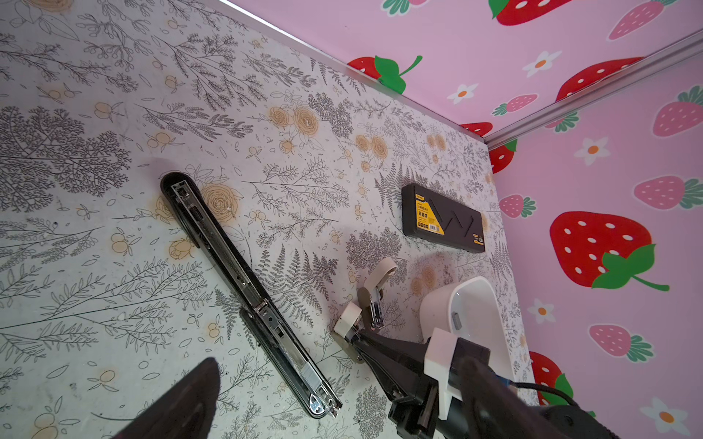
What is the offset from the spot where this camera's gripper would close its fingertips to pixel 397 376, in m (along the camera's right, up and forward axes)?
(0.060, -0.095, 0.168)

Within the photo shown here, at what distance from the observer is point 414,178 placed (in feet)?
1.601

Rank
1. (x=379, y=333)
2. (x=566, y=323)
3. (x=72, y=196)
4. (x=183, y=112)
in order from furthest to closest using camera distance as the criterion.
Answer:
(x=566, y=323) → (x=379, y=333) → (x=183, y=112) → (x=72, y=196)

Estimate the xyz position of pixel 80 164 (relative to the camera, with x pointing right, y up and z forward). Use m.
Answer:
(-0.224, 0.054, 0.210)

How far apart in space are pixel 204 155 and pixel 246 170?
0.148 feet

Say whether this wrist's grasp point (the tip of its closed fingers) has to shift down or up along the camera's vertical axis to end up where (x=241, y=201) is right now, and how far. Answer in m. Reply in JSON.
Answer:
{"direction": "up", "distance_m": 0.082}

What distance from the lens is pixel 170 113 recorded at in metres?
0.258

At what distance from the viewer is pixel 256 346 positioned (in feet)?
0.868

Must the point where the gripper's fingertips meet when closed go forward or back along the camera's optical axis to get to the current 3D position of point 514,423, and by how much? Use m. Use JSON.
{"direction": "back", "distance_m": 0.029}

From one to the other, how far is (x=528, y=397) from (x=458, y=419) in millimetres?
527

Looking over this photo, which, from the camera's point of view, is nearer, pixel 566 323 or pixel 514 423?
pixel 514 423

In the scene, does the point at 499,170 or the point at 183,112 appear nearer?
the point at 183,112

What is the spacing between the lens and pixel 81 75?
222 millimetres

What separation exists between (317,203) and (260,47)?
215 millimetres

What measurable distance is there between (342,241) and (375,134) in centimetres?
20.6

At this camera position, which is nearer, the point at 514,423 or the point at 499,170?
the point at 514,423

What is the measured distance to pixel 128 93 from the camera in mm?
240

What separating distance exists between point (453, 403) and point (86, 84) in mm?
452

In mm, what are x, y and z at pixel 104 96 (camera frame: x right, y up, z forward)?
(-221, 117, 229)

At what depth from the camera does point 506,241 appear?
2.448ft

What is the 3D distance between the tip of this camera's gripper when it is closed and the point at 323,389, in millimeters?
205

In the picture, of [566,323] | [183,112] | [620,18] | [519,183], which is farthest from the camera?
[519,183]

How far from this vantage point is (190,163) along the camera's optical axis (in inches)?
10.23

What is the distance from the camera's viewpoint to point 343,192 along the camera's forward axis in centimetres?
37.5

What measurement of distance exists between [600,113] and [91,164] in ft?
3.126

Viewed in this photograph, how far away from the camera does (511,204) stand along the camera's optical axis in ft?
2.426

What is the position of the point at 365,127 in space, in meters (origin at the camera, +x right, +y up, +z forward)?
(0.043, 0.170, 0.433)
